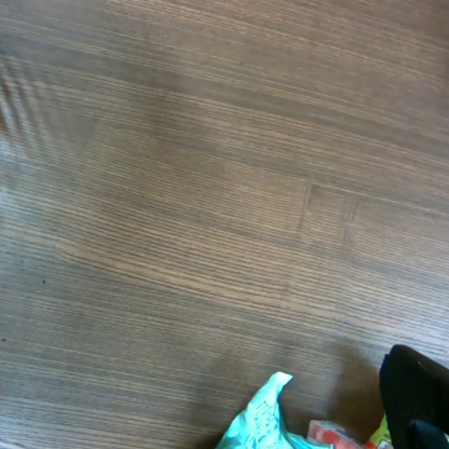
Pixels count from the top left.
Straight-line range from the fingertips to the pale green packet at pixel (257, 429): 18.8 cm.
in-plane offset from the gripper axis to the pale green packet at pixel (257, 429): Right by 4.7 cm, down by 15.2 cm.
